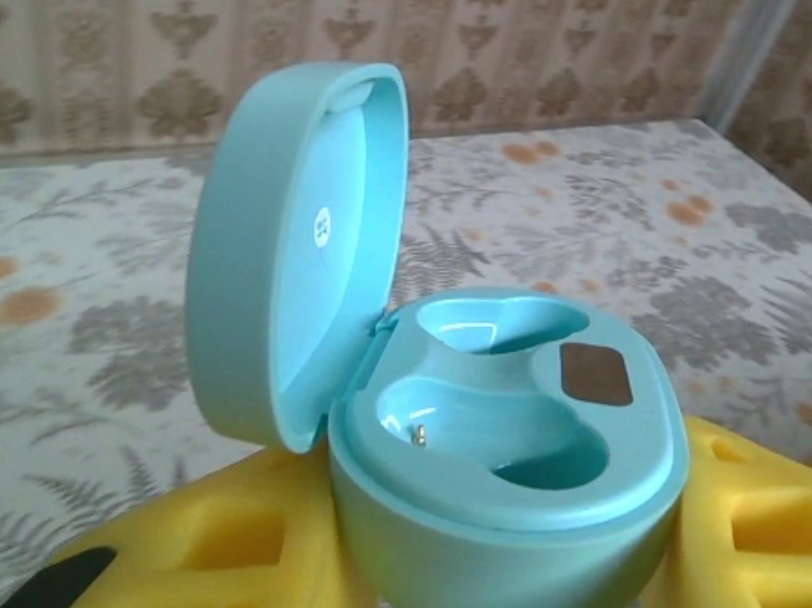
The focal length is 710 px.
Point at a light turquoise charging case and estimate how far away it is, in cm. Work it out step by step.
Location: (563, 515)
Endpoints: (216, 152), (631, 602)
Size in the image = √((631 − 216)² + (602 − 152)²) = 612 px
Actual size ≈ 5.7 cm
Distance from the camera = focal length × actual size ÷ size in the image = 710 × 5.7 ÷ 612 = 6.6 cm
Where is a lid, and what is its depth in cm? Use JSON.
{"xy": [278, 284], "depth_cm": 5.8}
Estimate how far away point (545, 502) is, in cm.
6.2
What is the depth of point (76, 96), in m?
0.55
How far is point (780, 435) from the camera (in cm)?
50.9
